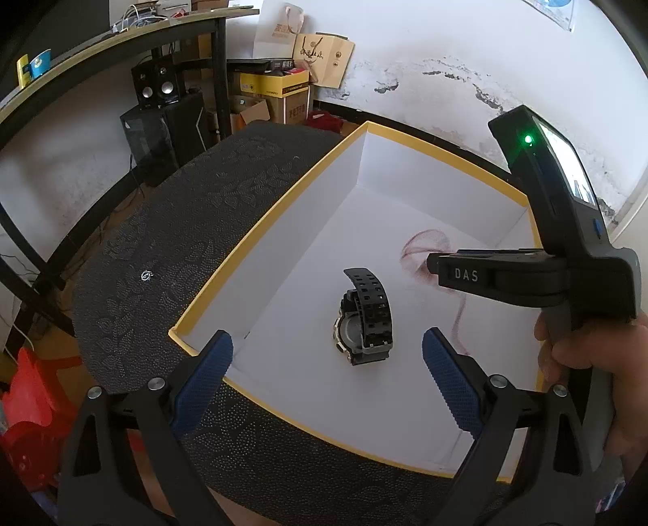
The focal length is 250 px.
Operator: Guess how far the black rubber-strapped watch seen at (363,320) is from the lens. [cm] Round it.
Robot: 18 cm from the camera.
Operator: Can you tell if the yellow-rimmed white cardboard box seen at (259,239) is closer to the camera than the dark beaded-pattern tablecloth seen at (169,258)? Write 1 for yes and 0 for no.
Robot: 1
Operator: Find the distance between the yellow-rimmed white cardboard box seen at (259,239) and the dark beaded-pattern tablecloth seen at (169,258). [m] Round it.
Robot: It comes to 0.17 m.
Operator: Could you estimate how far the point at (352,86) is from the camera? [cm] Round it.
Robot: 128 cm or so.
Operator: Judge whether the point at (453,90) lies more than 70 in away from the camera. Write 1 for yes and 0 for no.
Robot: 0
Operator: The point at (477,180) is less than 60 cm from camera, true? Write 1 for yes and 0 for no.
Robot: 1
